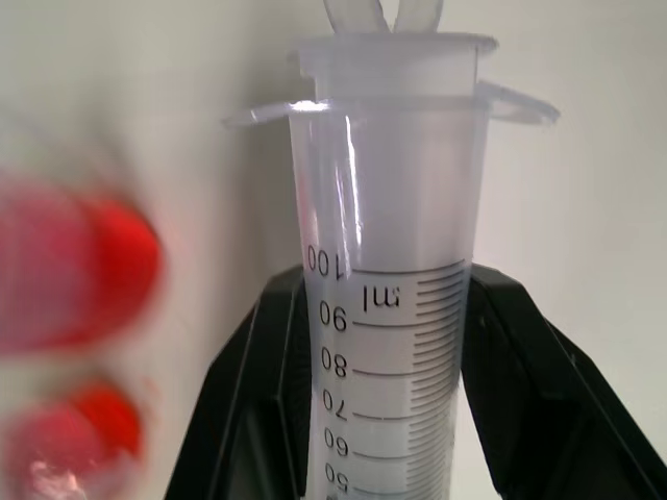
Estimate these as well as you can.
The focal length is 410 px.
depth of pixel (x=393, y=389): 7.9cm
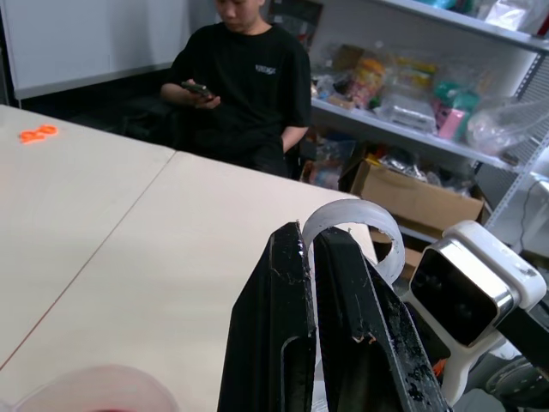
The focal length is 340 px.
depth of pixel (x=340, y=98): 155.1cm
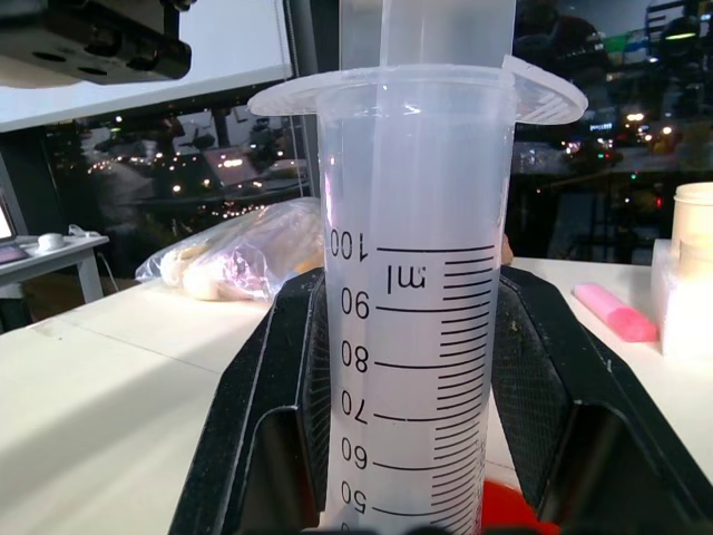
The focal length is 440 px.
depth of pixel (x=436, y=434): 7.9cm
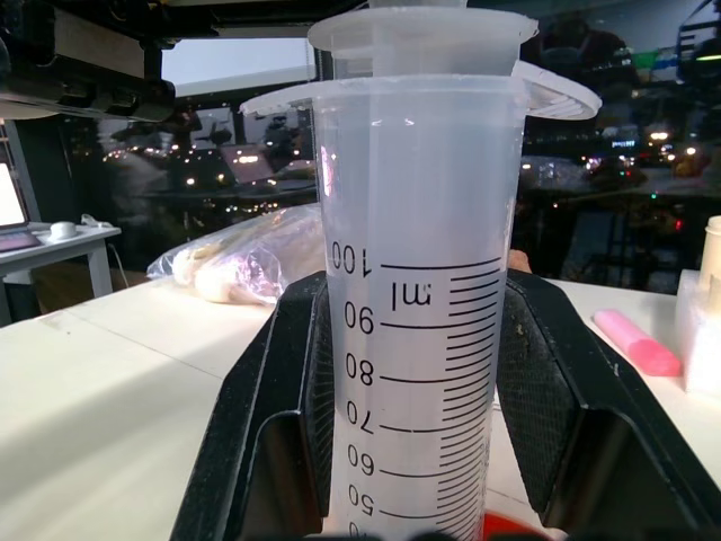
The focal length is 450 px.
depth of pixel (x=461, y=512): 8.7cm
